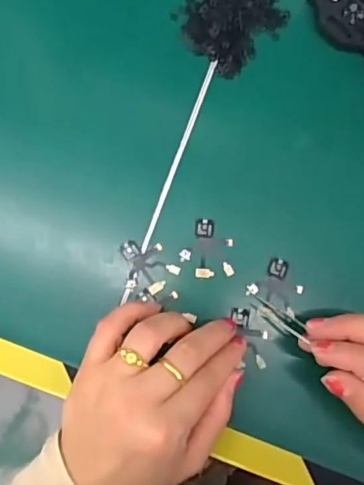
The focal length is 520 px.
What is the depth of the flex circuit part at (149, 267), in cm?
31.6
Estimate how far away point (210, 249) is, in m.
0.31
